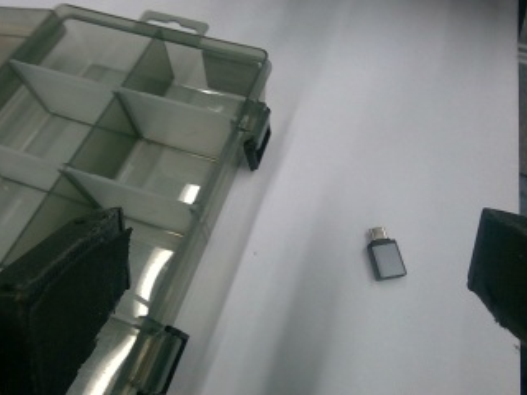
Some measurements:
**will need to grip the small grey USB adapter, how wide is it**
15 millimetres

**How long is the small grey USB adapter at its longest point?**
25 millimetres

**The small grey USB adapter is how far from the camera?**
174 millimetres

